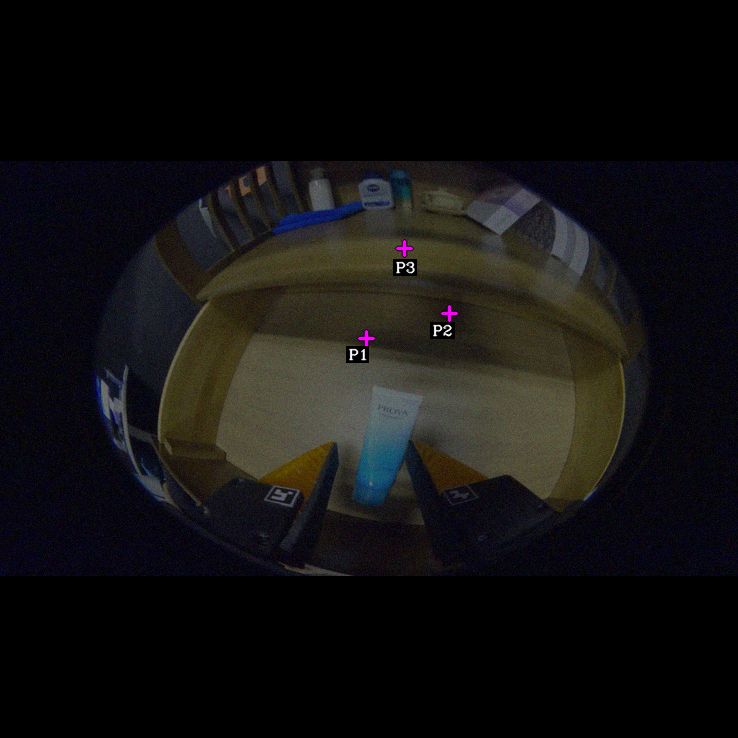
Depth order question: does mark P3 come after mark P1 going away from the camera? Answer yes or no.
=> no
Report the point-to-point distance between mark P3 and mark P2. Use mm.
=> 148
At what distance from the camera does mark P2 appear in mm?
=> 224
